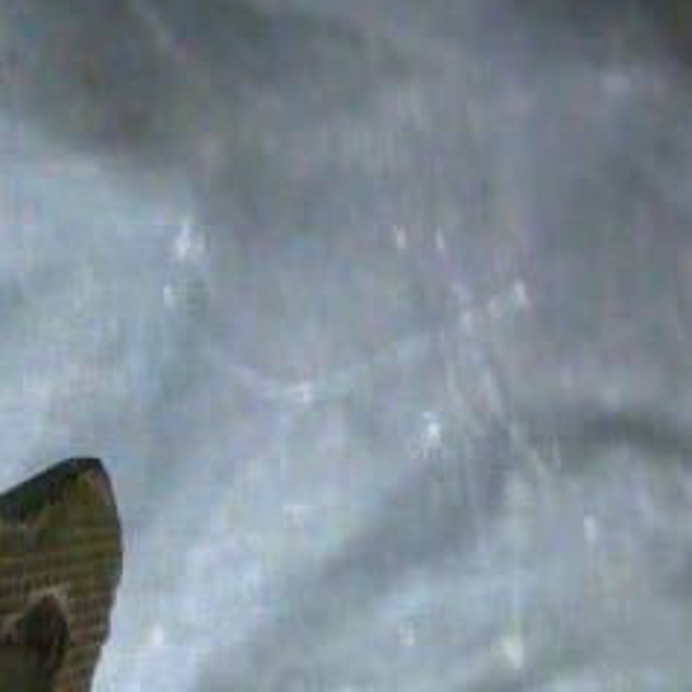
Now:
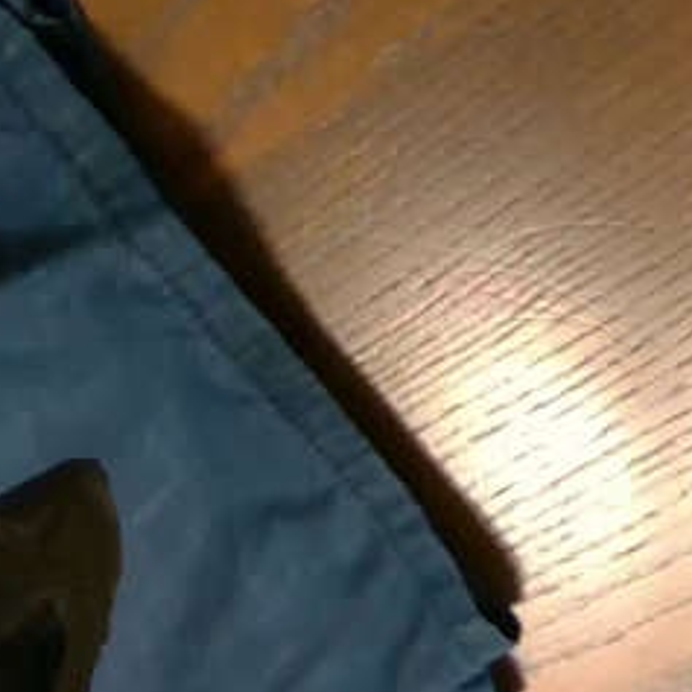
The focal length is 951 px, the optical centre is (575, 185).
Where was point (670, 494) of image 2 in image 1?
out of view
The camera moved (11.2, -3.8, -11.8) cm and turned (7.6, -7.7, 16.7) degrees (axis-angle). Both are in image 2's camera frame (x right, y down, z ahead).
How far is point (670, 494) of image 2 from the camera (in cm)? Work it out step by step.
Same point in image 1: out of view, so can't triangulate
Depth ≈ 24.3 cm
